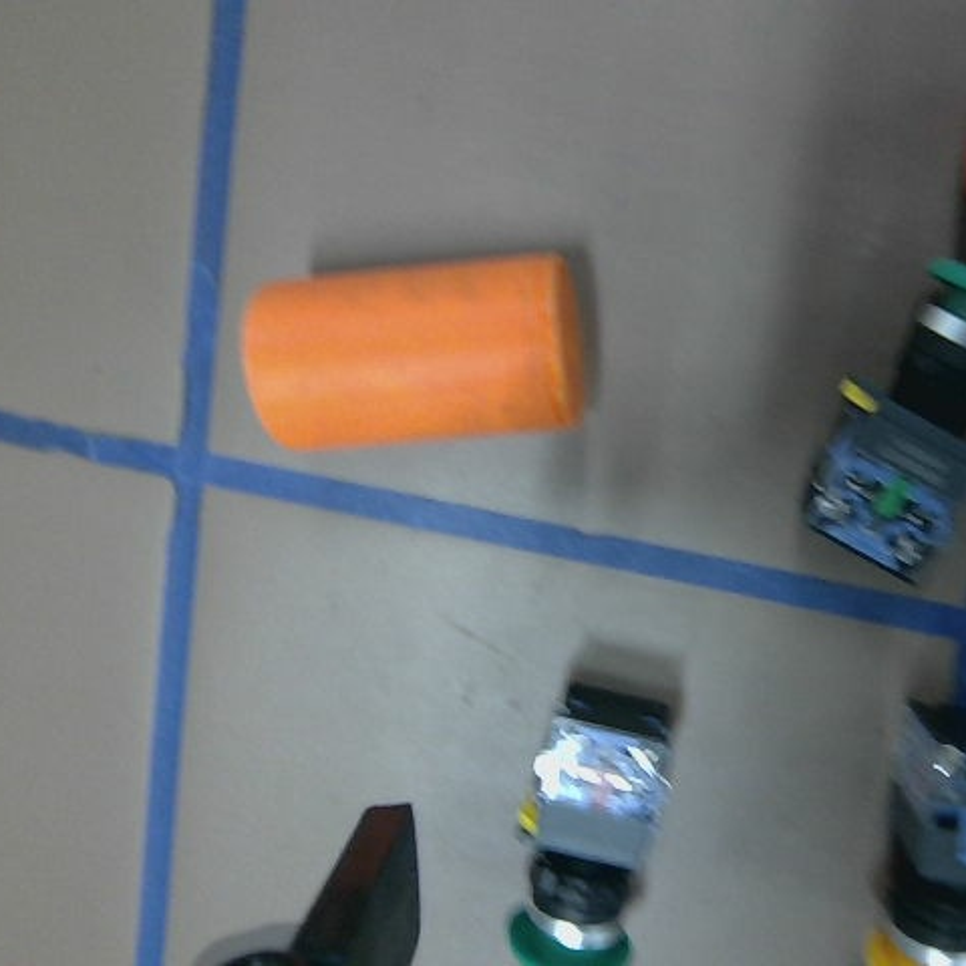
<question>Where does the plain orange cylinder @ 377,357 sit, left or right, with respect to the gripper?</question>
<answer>With the gripper as reference, the plain orange cylinder @ 377,357 sits to the left.</answer>
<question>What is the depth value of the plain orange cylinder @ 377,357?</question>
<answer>The camera is separated from the plain orange cylinder @ 377,357 by 0.237 m.</answer>
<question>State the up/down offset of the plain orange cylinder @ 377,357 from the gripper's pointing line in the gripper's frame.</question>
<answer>In the gripper's frame, the plain orange cylinder @ 377,357 sits relative to its pointing line, up or down, at 0.081 m up.</answer>
